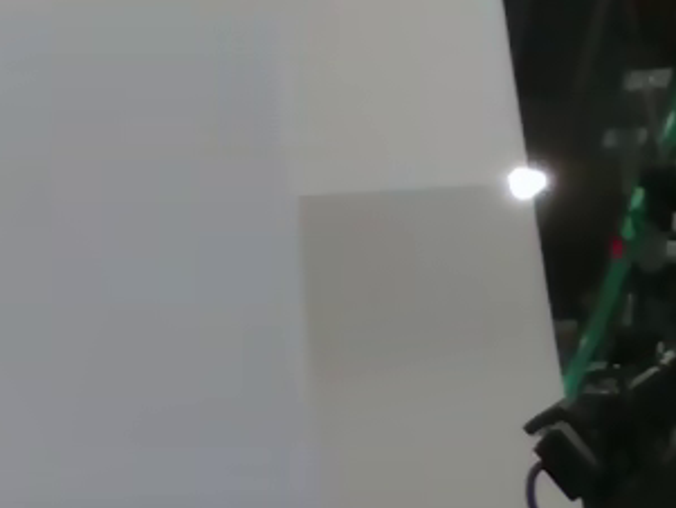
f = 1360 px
(1) In this photo, does pixel <126, 7> lie less than 2.4 feet from the point the shot was taken from?
a: No b: Yes
Solution: a
(2) In this photo, does pixel <340, 149> lie less than 3 feet from the point the shot was taken from?
a: Yes b: No
Solution: b
(3) In this photo, does pixel <7, 313> lie less than 5.7 feet from the point the shot was taken from?
a: Yes b: No
Solution: a
(4) In this photo, does pixel <488, 304> lie less than 2.8 feet from the point the shot was taken from?
a: No b: Yes
Solution: a
(5) In this photo, does pixel <364, 192> lie less than 20 feet from the point the shot was taken from?
a: No b: Yes
Solution: b
